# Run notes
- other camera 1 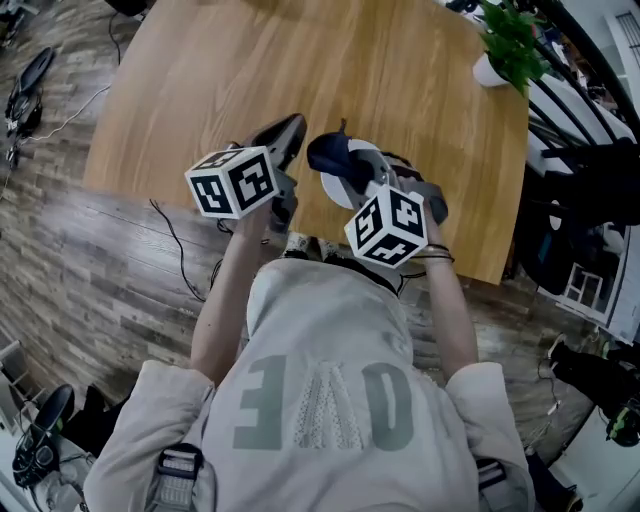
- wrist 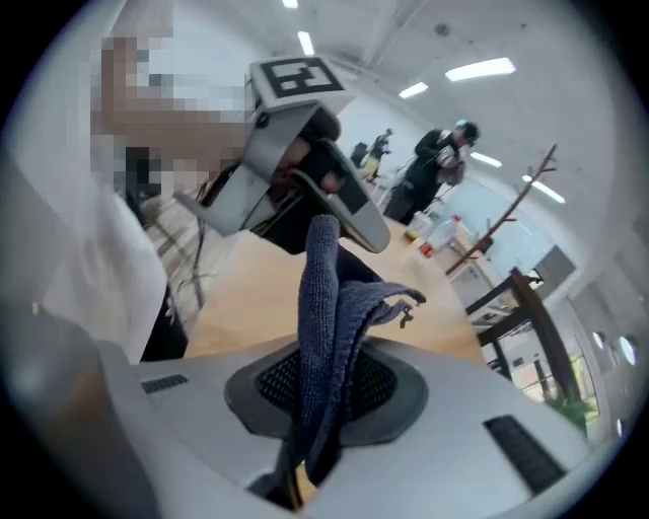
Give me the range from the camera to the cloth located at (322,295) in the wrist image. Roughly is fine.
79 mm
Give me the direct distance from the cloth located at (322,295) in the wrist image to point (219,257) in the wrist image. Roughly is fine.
1446 mm
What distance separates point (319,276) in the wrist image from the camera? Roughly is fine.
81 mm
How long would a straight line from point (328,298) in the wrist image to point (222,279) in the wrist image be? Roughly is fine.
238 mm
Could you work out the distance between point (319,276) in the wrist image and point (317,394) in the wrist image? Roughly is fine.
68 mm
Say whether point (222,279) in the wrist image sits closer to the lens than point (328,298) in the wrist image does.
no
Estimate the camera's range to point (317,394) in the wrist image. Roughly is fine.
69 mm
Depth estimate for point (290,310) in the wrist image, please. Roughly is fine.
248 mm
